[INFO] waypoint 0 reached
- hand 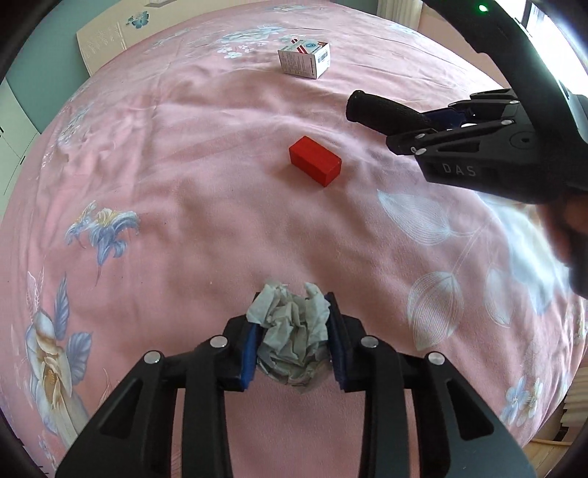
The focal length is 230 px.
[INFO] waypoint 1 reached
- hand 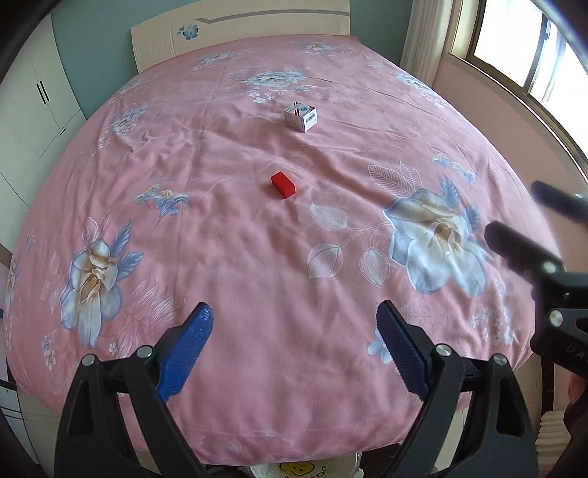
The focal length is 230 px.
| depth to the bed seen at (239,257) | 11.9 inches |
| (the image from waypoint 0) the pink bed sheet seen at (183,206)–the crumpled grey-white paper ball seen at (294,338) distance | 5.6 inches |
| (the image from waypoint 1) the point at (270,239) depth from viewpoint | 12.5 inches |
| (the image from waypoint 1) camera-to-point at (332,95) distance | 21.6 inches |
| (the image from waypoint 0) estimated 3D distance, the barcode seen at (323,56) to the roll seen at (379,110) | 6.3 inches |
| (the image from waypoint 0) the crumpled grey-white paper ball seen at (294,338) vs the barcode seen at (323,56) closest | the crumpled grey-white paper ball |
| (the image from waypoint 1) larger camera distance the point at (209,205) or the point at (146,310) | the point at (209,205) |
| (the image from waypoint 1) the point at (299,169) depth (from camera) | 15.2 inches |
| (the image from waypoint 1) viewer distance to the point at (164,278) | 11.2 inches |
